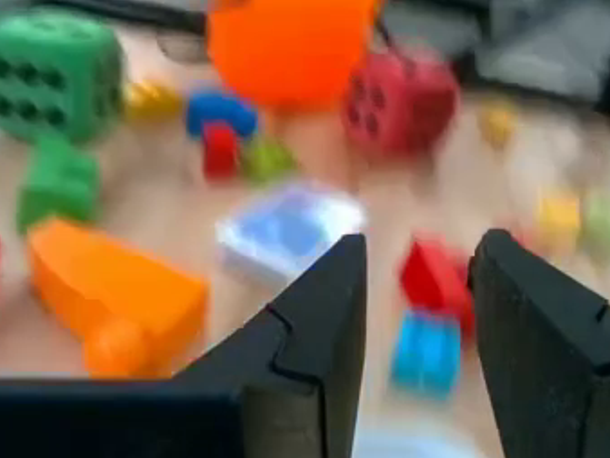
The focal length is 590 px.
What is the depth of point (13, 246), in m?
0.326
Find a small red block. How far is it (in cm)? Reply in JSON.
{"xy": [221, 141], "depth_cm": 42.8}
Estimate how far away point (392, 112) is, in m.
0.498
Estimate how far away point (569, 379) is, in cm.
6.4
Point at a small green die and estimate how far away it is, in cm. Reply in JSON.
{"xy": [264, 157], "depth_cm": 44.5}
